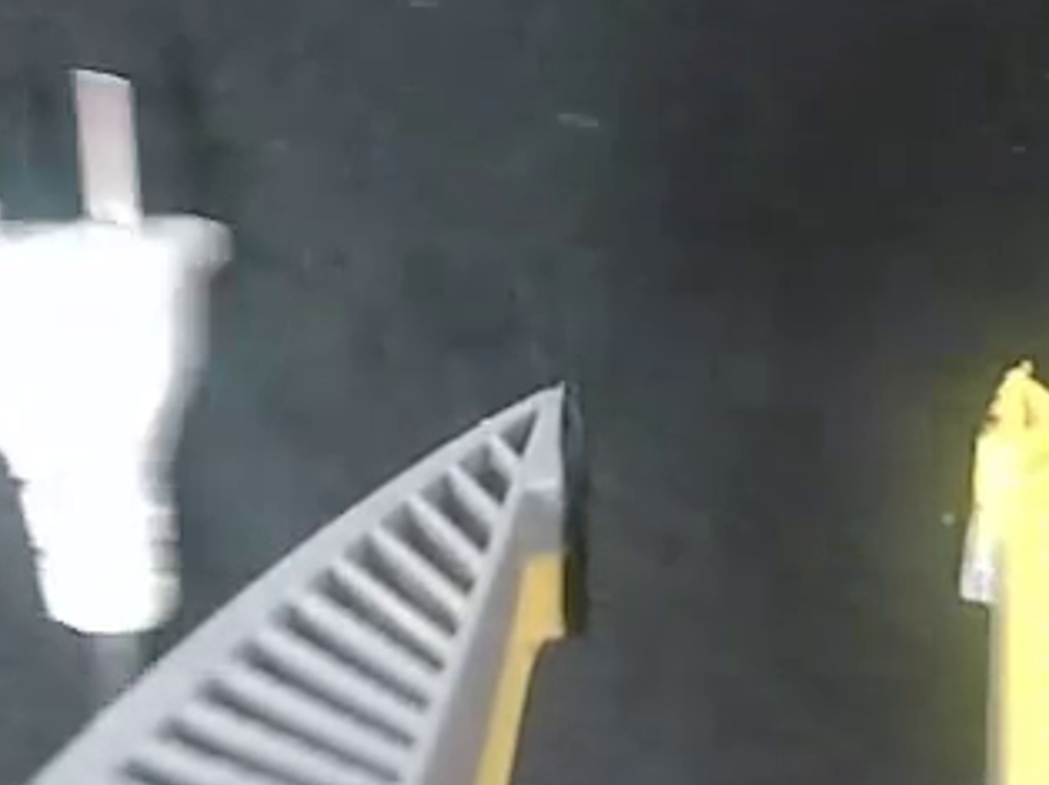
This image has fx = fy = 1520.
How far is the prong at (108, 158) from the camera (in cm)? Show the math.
Actual size: about 1.4 cm
Opposite edges: (103, 76), (112, 223)
Size in the image = sqrt((112 - 103)^2 + (223 - 76)^2) = 147 px
Depth = focal length * actual size / size in the image = 1520 * 1.4 / 147 = 14.5 cm
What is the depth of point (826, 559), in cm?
14.9
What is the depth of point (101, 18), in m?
0.141
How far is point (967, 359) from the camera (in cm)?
14.6
